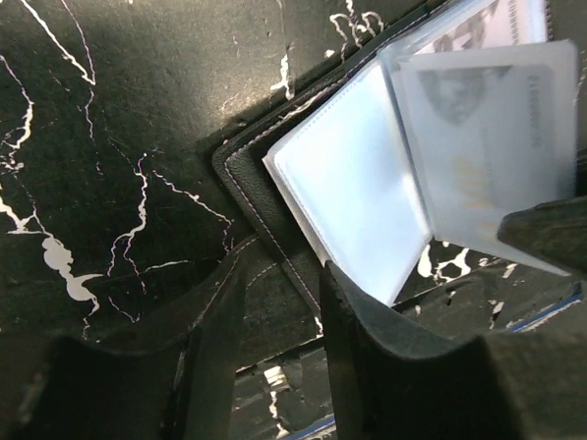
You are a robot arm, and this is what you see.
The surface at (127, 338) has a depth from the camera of 2.8 in.
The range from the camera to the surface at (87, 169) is 4.9 in.
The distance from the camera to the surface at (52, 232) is 5.0 in.
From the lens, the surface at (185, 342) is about 2.8 in away.
